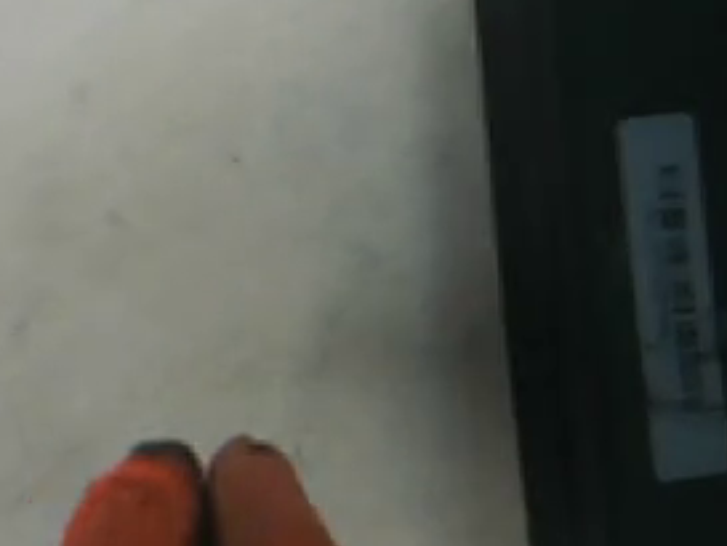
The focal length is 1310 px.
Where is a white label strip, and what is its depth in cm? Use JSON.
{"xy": [675, 294], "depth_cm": 14.1}
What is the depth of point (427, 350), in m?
0.16
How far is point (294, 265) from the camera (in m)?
0.16
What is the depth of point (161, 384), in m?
0.15
